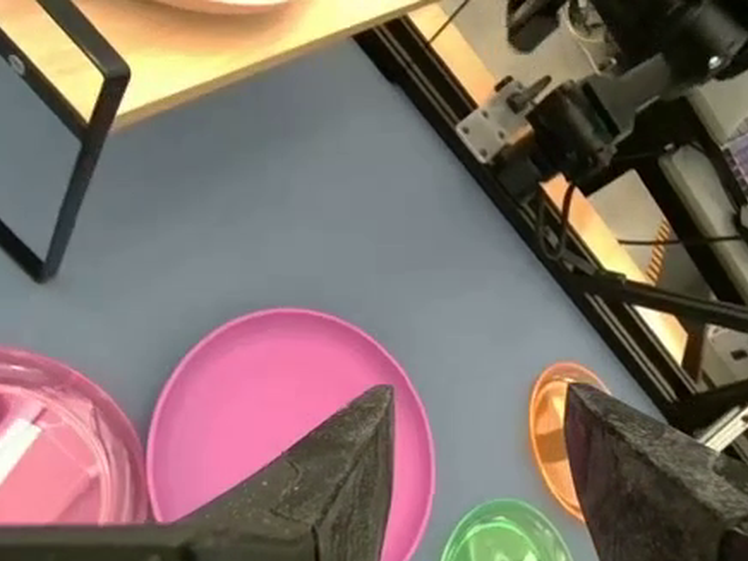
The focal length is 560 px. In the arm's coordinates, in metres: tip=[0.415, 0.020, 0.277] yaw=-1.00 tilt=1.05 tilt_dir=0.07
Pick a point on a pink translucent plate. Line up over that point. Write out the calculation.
Pink translucent plate: at (11, 440)
Spot straight below the gripper: (130, 546)
Gap right in the picture ≈ -0.068 m
Gap up in the picture ≈ 0.045 m
Picture right, in the arm's axes = (cos(yaw), sin(yaw)) = (cos(-1.00), sin(-1.00)) = (0.540, -0.841)
Picture up, in the arm's axes = (-sin(yaw), cos(yaw)) = (0.841, 0.540)
Move = gap right × picture right + gap up × picture up = -0.068 × (0.540, -0.841) + 0.045 × (0.841, 0.540) = (0.001, 0.081) m
New position = tip + move = (0.415, 0.020) + (0.001, 0.081) = (0.416, 0.101) m
Length of the move = √(0.001² + 0.081²) = 0.081 m
Already lined up (within 0.02 m)? 0.081 ≥ 0.02, so no
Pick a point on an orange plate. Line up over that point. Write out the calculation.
Orange plate: at (548, 457)
Spot straight below the gripper: (130, 546)
Gap right in the picture ≈ 0.335 m
Gap up in the picture ≈ 0.102 m
Picture right, in the arm's axes = (cos(yaw), sin(yaw)) = (cos(-1.00), sin(-1.00)) = (0.540, -0.841)
Picture up, in the arm's axes = (-sin(yaw), cos(yaw)) = (0.841, 0.540)
Move = gap right × picture right + gap up × picture up = 0.335 × (0.540, -0.841) + 0.102 × (0.841, 0.540) = (0.267, -0.227) m
New position = tip + move = (0.415, 0.020) + (0.267, -0.227) = (0.682, -0.207) m
Length of the move = √(0.267² + (-0.227)²) = 0.350 m
Already lined up (within 0.02 m)? 0.350 ≥ 0.02, so no
